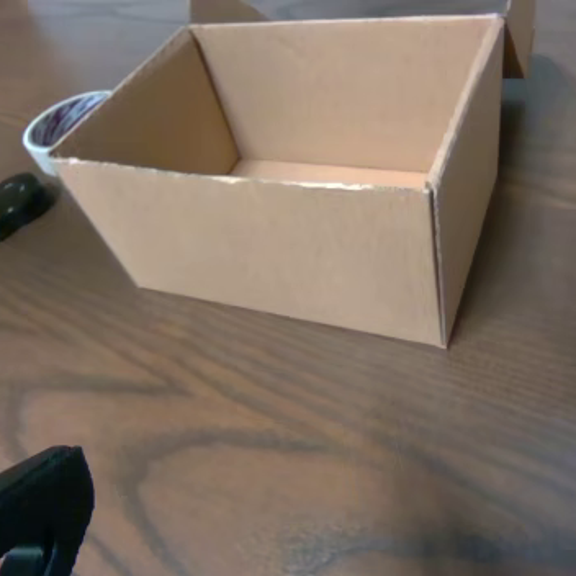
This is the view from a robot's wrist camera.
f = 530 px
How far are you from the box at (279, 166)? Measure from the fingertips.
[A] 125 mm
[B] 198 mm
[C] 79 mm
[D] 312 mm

[D] 312 mm

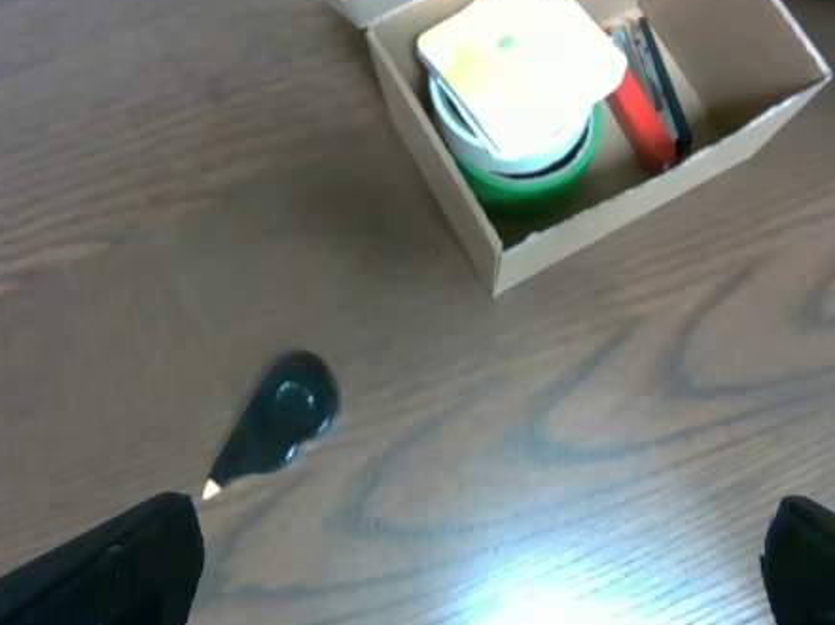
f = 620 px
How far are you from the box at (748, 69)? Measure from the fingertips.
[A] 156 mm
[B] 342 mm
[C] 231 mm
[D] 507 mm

[B] 342 mm

